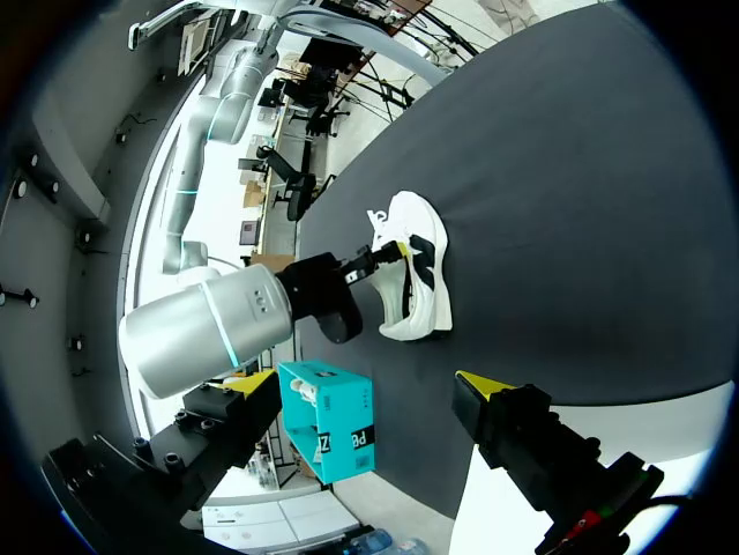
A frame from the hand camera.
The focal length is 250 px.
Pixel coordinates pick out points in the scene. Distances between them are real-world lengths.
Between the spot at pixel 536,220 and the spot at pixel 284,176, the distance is two hundred sixty-eight centimetres.
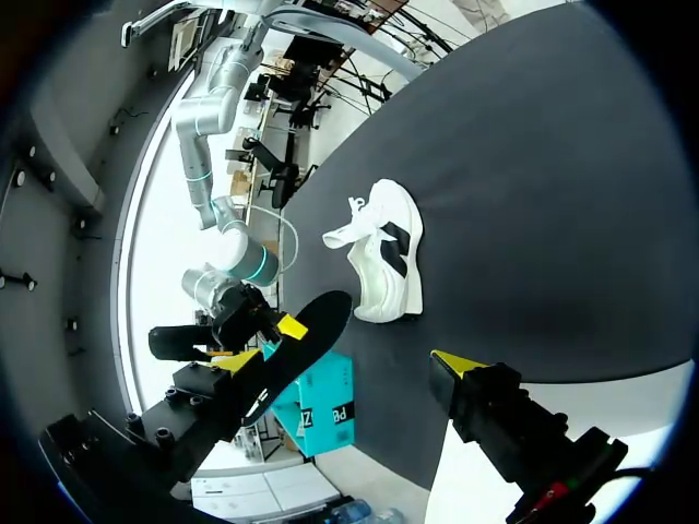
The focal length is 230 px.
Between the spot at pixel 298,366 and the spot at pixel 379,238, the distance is twenty-five centimetres.
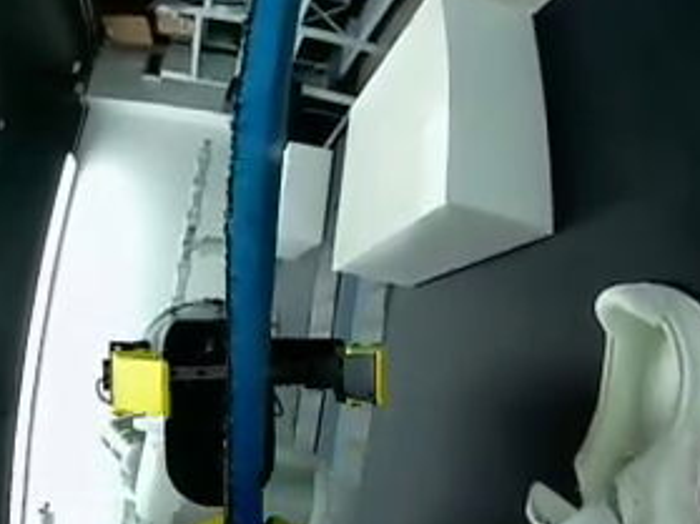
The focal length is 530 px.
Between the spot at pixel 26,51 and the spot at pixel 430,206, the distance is five hundred centimetres.
